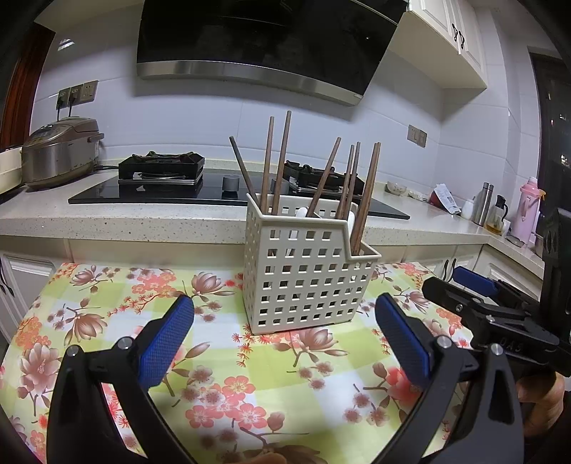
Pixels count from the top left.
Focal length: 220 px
depth of the spot at [140, 181]
Use a full sentence. Answer: The spot at [140, 181] appears at a camera distance of 42.7 cm.
how far is it the spot at [193, 404] to the spot at [297, 328]
Use a full sentence. Answer: The spot at [193, 404] and the spot at [297, 328] are 15.7 cm apart.
What distance is the spot at [424, 247] from the camera at? Use a full sentence. Answer: The spot at [424, 247] lies at roughly 50.5 cm from the camera.
depth from camera for the spot at [193, 404]
Use a full sentence. Answer: The distance from the camera to the spot at [193, 404] is 14.0 cm.
How far is the spot at [214, 307] away from the spot at [140, 181]? Use a full sentence. Answer: The actual distance between the spot at [214, 307] and the spot at [140, 181] is close to 36.8 cm.
How much distance lies between the spot at [430, 309] and the spot at [424, 247], point to point? Use a full sentence. Answer: Measured in 3D, the distance from the spot at [430, 309] to the spot at [424, 247] is 24.1 cm.
Depth reading at the spot at [111, 137]? Use a full sentence. Answer: The distance from the camera to the spot at [111, 137] is 62.6 cm.
